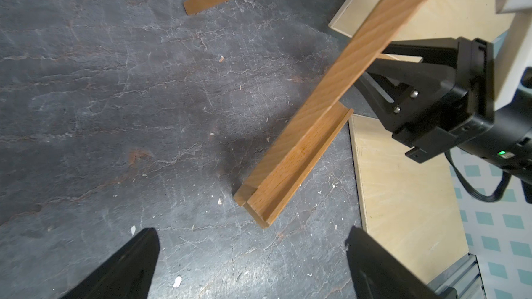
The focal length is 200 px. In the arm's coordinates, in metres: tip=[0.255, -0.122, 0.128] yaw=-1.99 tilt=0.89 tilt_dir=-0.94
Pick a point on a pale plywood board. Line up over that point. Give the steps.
Pale plywood board: pixel (410, 216)
Where the gripper would land: (187, 213)
Offset right in the image ≈ 0.432 m
Offset up in the image ≈ -0.031 m
Image right, in the arm's axes = (cos(yaw), sin(yaw)) = (cos(-1.99), sin(-1.99)) = (-0.407, -0.913)
Image up, in the arm's axes = (-sin(yaw), cos(yaw)) = (0.913, -0.407)
Move = offset right · image right + offset up · image up = 0.432 · (-0.407, -0.913) + (-0.031) · (0.913, -0.407) = (-0.204, -0.382) m
Target = tip + move = (0.255, -0.122) + (-0.204, -0.382) = (0.051, -0.504) m
Distance to move = √((-0.204)² + (-0.382)²) = 0.433 m
Lined up to begin with (within 0.02 m)? 0.433 ≥ 0.02, so no
